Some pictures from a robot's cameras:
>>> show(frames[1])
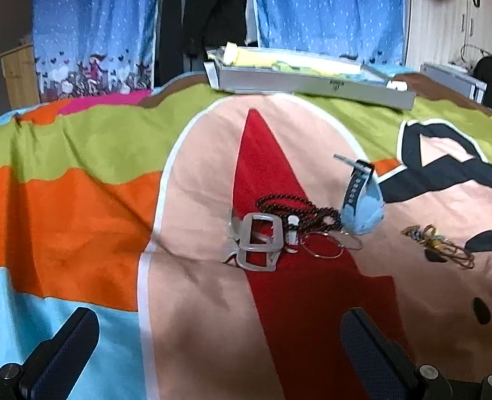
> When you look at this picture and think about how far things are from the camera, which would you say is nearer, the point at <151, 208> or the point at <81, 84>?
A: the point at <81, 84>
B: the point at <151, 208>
B
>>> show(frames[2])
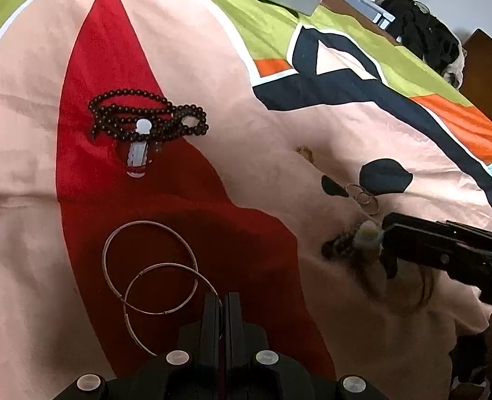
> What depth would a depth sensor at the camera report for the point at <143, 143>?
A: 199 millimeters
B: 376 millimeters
A
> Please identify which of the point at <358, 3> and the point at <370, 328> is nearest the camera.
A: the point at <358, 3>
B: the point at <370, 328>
B
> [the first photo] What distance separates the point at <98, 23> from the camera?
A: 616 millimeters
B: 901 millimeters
B
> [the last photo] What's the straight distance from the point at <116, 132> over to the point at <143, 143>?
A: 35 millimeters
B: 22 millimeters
B
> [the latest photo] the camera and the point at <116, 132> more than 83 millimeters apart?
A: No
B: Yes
B
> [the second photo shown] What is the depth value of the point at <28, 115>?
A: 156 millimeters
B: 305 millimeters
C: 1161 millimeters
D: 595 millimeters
A
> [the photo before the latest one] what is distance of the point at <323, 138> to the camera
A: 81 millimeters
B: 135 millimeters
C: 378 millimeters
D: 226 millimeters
C
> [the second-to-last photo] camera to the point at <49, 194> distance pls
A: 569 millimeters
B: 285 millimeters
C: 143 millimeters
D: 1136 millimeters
B
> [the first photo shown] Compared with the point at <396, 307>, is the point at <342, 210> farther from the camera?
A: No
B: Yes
B
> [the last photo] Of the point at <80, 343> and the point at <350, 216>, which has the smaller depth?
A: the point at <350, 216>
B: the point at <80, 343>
B
